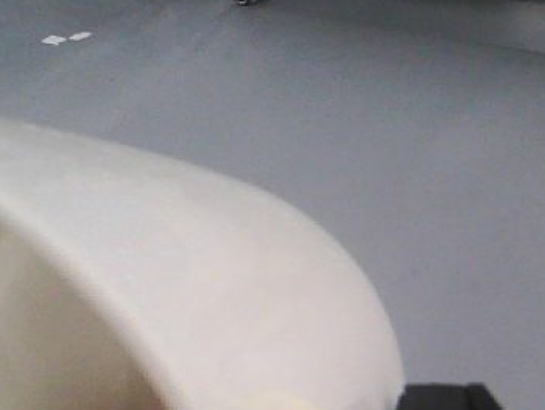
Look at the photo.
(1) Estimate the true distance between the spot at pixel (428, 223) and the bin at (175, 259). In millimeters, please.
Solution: approx 1559 mm
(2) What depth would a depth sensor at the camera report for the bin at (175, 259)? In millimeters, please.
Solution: Close to 96 mm.
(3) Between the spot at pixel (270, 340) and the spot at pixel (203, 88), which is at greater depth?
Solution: Looks like the spot at pixel (203, 88).
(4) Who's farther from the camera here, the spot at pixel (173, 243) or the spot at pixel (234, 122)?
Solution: My answer is the spot at pixel (234, 122).
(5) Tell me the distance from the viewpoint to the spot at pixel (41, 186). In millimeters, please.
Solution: Looks like 94 mm.
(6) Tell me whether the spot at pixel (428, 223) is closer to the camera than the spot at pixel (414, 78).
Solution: yep
